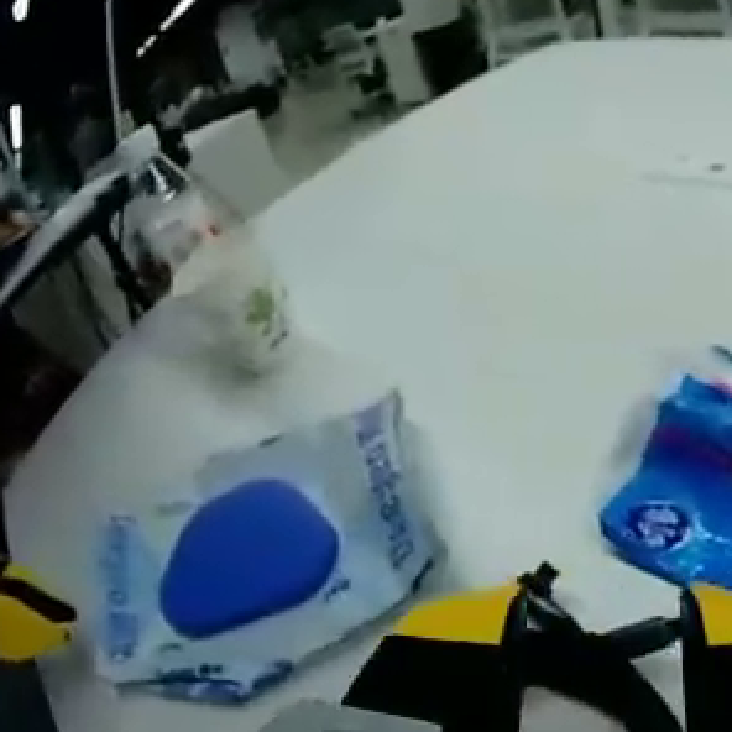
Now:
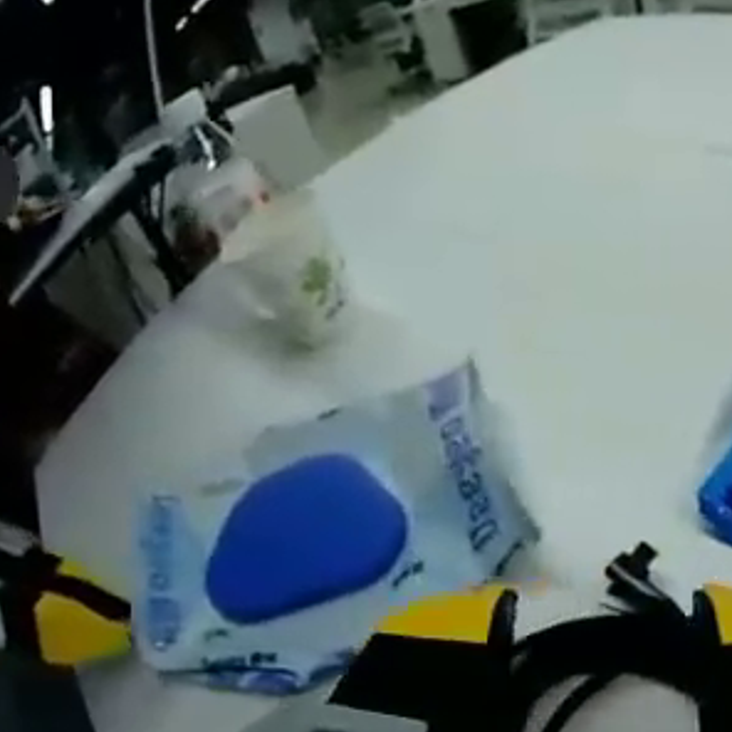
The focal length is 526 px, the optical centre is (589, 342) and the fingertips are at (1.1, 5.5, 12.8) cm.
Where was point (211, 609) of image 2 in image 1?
[165, 624]
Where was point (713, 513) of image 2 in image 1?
[615, 535]
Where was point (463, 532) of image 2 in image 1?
[384, 552]
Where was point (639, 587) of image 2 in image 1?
[542, 605]
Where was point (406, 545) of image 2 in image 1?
[336, 563]
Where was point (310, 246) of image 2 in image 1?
[254, 278]
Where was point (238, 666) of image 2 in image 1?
[189, 677]
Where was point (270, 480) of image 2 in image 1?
[216, 503]
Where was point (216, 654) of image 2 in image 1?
[169, 666]
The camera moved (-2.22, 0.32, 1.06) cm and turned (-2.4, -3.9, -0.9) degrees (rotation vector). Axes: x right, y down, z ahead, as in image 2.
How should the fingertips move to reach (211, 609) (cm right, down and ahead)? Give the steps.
Match in image 1: (165, 624)
Lens distortion: too large to triangulate
Depth by eye ~ 17.0 cm
Right of the camera ~ -17.3 cm
Down from the camera ~ 12.2 cm
Offset = (right, down, depth) - fingertips = (-17.3, 12.2, 17.0) - (1.1, 5.5, 12.8) = (-18.4, 6.7, 4.2) cm
Between the fingers? no
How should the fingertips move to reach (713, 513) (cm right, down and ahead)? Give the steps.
Match in image 1: (615, 535)
Lens distortion: too large to triangulate
Depth by eye ~ 17.3 cm
Right of the camera ~ 4.3 cm
Down from the camera ~ 6.0 cm
Offset = (right, down, depth) - fingertips = (4.3, 6.0, 17.3) - (1.1, 5.5, 12.8) = (3.2, 0.5, 4.5) cm
Between the fingers? no
